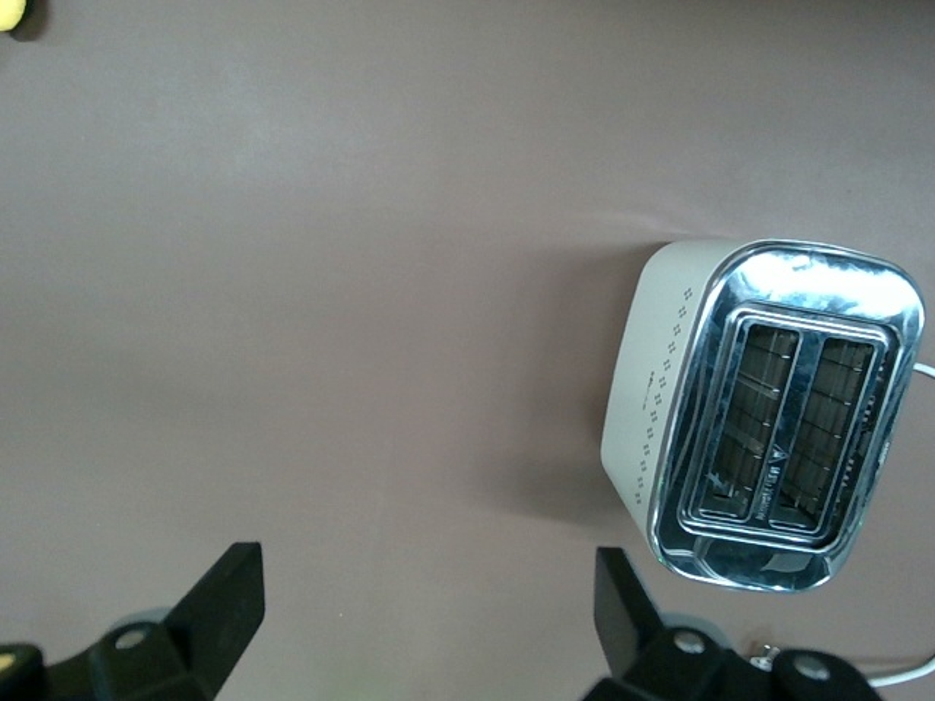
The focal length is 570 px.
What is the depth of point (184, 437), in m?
0.57
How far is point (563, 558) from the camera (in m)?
0.60
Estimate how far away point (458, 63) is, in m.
0.50
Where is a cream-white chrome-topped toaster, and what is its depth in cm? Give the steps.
Position in the image: (764, 371)
Opposite edges: (710, 582), (795, 242)
Apparent span = sqrt((795 - 710)^2 + (582 - 242)^2) = 350 px
Actual span ≈ 24.8 cm
Depth = focal length * actual span / apparent span = 570 * 24.8 / 350 = 40.4 cm
